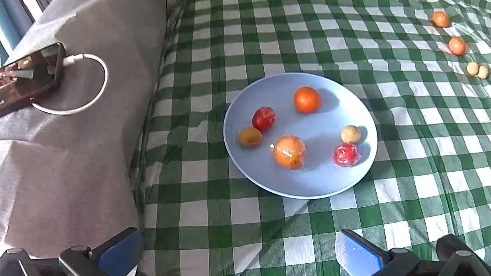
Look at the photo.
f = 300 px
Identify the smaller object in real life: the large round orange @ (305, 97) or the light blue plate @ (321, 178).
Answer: the large round orange
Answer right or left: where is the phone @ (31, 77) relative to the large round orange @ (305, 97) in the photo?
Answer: left
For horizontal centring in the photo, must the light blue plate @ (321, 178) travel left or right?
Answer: left
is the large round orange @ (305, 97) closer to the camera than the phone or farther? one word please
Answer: farther
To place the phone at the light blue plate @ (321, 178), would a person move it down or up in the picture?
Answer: down
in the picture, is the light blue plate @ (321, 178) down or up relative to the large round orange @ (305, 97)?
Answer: down
